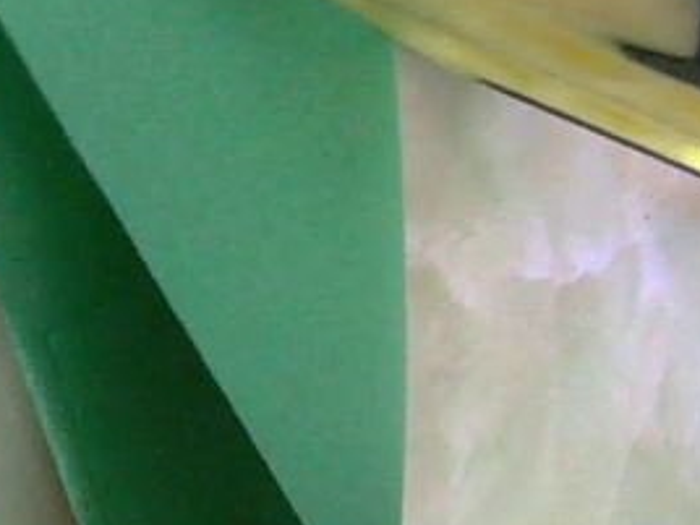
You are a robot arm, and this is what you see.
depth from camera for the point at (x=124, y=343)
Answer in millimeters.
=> 83 millimeters.
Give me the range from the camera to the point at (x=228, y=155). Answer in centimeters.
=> 7.8 centimeters.
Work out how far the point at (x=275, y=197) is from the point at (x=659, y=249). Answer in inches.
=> 3.6 inches.
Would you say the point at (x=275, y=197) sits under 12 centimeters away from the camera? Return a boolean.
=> True
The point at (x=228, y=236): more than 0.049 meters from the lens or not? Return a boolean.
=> True
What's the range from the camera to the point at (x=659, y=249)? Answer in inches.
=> 6.1 inches.
